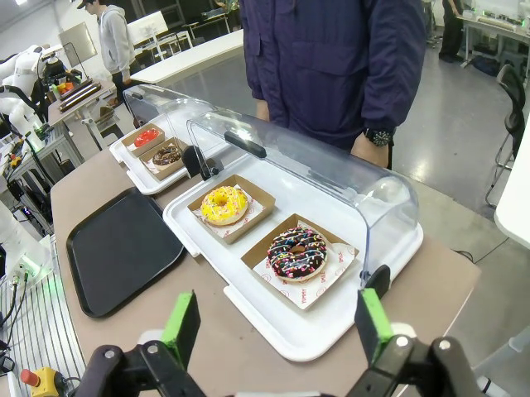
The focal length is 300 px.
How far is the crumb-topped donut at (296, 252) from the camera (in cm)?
46.3
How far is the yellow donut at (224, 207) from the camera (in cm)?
57.4
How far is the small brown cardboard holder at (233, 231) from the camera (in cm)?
58.2
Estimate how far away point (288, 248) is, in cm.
46.7
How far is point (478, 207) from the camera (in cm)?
131.6
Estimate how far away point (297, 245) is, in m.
0.47
